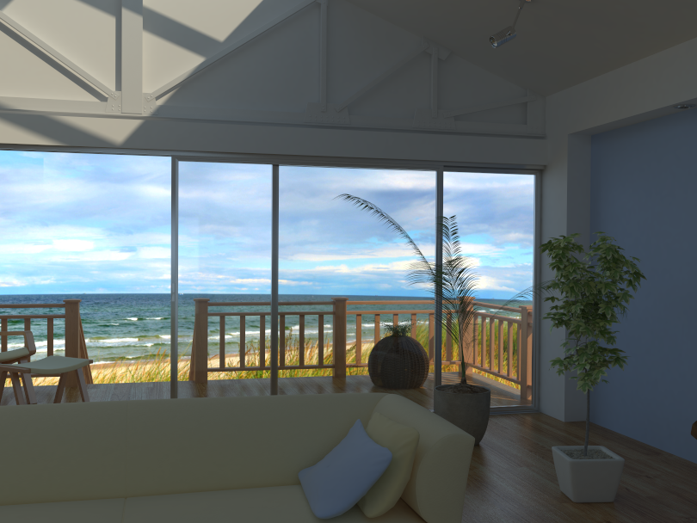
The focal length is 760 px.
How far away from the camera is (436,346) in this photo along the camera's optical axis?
595 cm

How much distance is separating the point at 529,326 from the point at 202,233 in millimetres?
2725

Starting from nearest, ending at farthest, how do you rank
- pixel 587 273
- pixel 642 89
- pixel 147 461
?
pixel 147 461
pixel 587 273
pixel 642 89

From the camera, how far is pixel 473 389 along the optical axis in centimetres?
508

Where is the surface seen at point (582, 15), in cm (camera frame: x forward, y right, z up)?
(468, 143, 151)

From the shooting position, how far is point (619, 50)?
16.1 feet

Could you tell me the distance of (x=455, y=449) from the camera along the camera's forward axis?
106 inches

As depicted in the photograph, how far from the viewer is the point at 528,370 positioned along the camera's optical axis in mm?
6219

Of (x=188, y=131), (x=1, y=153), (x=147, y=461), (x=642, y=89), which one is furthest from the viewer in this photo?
(x=1, y=153)

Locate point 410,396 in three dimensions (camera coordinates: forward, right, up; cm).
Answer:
(592, 48, -105)

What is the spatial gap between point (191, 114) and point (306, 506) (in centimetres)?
346

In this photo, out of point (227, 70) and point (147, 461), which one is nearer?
point (147, 461)

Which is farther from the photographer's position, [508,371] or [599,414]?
[508,371]

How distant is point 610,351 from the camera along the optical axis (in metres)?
3.93

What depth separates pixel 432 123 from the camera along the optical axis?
5.90 metres

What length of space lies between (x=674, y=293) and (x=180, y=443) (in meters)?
3.37

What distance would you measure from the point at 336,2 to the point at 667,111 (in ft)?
8.26

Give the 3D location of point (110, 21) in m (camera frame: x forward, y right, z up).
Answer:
(5.37, -1.67, 1.68)

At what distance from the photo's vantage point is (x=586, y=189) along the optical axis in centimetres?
585

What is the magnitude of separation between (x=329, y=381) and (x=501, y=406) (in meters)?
1.47

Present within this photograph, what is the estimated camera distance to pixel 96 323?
11.6 metres

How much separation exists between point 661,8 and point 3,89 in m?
4.21
